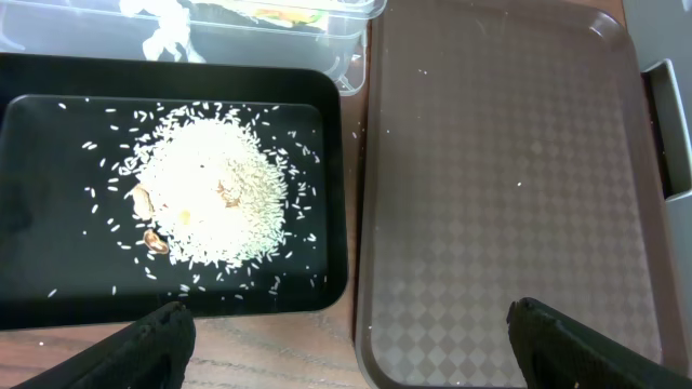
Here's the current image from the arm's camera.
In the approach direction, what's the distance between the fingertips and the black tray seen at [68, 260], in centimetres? roughly 13.6 centimetres
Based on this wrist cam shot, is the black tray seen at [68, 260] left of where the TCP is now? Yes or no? yes
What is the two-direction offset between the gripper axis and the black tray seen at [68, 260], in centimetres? left 20.5 centimetres; down 8.3 centimetres
